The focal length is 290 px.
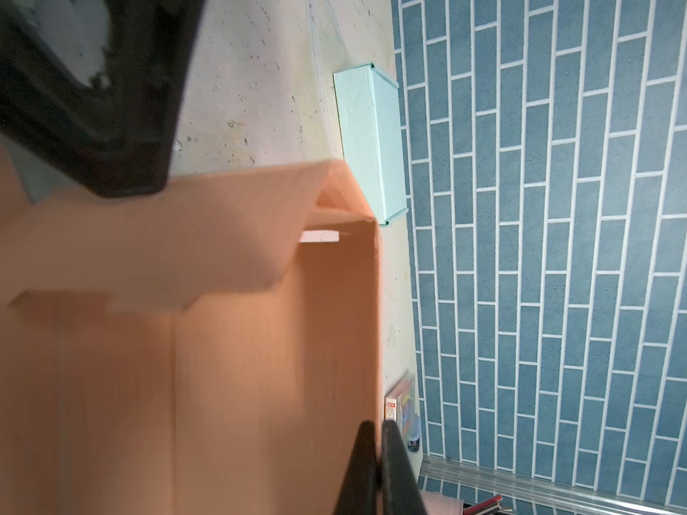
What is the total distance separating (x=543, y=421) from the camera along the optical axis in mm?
587

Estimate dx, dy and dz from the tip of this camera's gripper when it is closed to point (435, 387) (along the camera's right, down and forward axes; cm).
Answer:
(21.8, 24.4, 58.8)

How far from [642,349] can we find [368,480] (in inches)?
27.51

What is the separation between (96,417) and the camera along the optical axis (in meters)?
0.118

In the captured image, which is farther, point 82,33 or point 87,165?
point 82,33

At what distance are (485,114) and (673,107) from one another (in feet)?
0.880

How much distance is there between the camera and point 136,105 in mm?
68

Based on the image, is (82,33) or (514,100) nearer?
(82,33)

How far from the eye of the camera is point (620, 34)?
1.343ft

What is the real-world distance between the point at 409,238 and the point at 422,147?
0.175 metres

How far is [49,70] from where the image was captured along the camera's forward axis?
7.4 cm

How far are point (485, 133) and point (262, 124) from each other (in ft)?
1.500

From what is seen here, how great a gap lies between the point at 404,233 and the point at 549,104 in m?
0.318

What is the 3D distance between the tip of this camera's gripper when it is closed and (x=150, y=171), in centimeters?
9.5

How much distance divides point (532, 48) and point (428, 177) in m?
0.249

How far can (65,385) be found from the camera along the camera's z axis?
0.364 ft

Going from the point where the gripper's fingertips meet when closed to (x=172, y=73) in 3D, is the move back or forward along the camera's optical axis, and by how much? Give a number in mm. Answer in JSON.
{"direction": "back", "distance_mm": 26}

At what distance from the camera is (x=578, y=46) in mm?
434

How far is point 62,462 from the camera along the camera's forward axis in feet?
0.359

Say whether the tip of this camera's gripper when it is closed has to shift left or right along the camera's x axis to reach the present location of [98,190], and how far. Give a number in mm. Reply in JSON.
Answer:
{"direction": "left", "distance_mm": 69}

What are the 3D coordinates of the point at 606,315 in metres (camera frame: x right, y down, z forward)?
(0.496, 0.101, 0.492)

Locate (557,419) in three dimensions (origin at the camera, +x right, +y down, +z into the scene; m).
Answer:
(0.466, 0.329, 0.573)

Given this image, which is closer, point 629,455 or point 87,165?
point 87,165

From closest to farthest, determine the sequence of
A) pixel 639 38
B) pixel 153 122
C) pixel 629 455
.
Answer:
pixel 153 122
pixel 639 38
pixel 629 455

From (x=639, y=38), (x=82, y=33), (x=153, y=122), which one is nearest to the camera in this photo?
(x=153, y=122)

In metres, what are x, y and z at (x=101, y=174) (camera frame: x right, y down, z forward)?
(-0.057, -0.018, 0.077)

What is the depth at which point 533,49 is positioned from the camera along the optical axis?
0.461m
